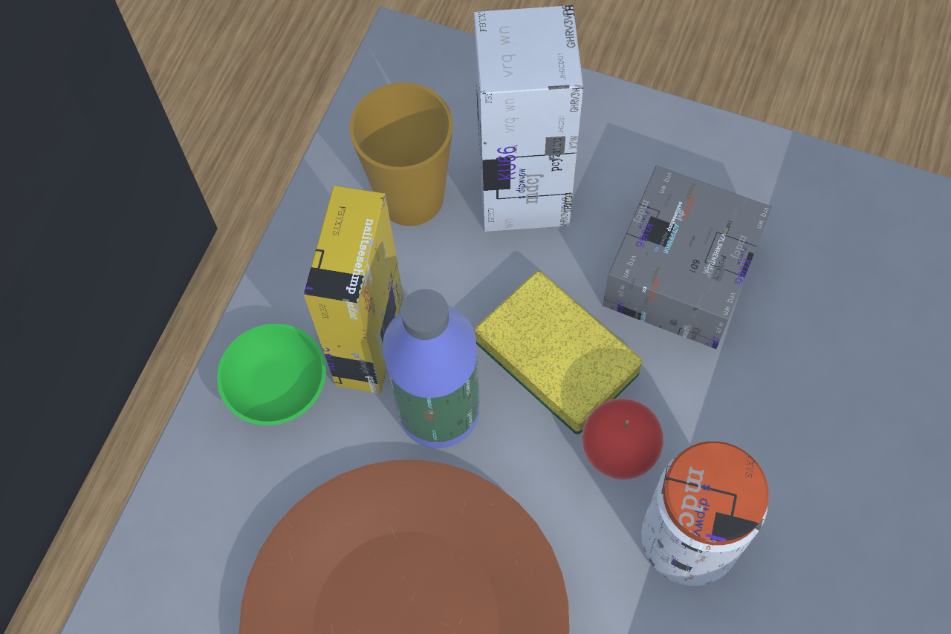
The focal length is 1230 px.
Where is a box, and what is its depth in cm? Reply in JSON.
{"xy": [527, 115], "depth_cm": 85.7}
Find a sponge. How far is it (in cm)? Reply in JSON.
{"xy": [557, 350], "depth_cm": 93.5}
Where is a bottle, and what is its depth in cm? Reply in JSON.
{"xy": [433, 370], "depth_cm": 80.9}
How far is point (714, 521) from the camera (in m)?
0.78
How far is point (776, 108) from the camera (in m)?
1.82
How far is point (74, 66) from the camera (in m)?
1.26
